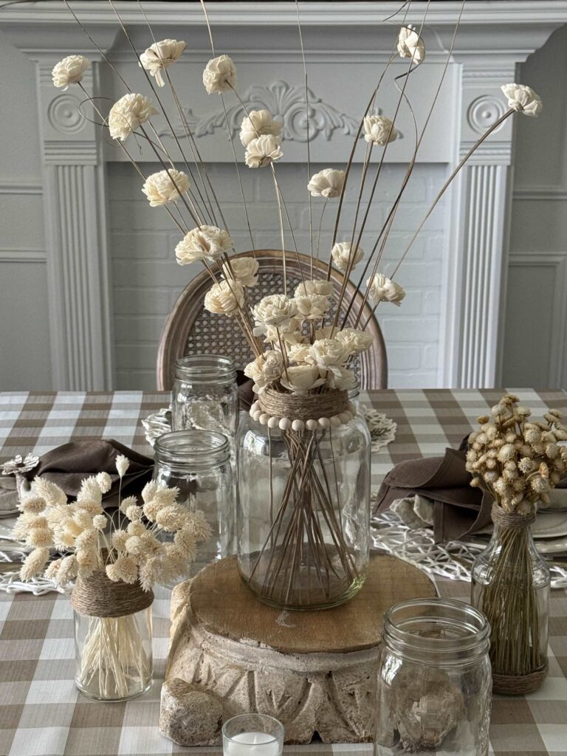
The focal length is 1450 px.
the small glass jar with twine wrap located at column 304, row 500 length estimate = 0.24 meters
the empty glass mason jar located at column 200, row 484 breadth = 0.09 meters
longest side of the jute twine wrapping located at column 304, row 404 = 0.10 meters
